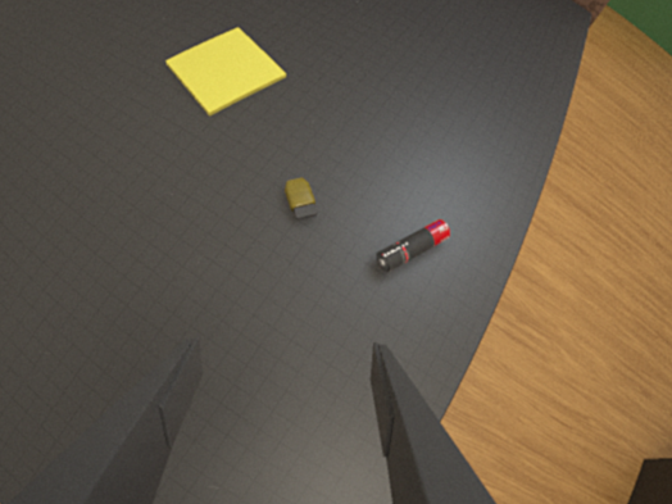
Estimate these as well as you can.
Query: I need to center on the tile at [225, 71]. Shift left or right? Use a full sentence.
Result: Horizontally, the tile at [225, 71] is offset from the gripper to the left.
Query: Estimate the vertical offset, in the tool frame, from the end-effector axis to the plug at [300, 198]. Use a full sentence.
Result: The TCP, moving up or down in the tool frame to center on the plug at [300, 198], needs to go 1.1 centimetres up.
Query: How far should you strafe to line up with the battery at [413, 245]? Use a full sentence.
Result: The lateral offset of the battery at [413, 245] from the gripper fingertips is 8.5 centimetres to the right.
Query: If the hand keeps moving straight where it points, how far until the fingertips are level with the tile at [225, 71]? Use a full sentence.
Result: Measured along the approach axis, the fingertips are short of the tile at [225, 71] by 32.0 centimetres.
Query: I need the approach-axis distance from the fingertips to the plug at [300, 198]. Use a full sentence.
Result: Only counting the approach direction, the plug at [300, 198] is forward of the fingertip plane by 23.4 centimetres.
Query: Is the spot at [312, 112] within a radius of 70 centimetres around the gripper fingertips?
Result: Yes.
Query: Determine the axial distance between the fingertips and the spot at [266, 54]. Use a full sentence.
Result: The approach depth from the fingertips to the spot at [266, 54] is about 34.1 centimetres.
